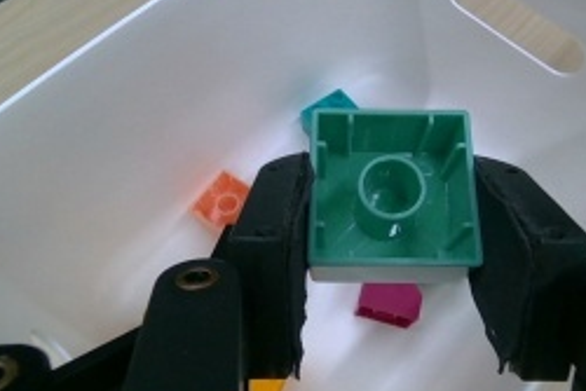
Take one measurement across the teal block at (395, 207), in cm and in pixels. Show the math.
Physical size ≈ 3.0 cm
Opposite edges: (394, 282), (397, 111)
Apparent size = √((397 - 394)² + (282 - 111)²) = 171 px
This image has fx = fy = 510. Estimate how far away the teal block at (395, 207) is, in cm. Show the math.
Depth = focal length × physical size / apparent size = 510 × 3.0 / 171 = 8.9 cm
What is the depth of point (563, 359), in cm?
7.1
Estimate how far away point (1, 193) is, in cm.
18.3
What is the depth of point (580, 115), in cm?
26.5
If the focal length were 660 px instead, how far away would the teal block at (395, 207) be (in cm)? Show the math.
Depth = focal length × physical size / apparent size = 660 × 3.0 / 171 = 11.6 cm
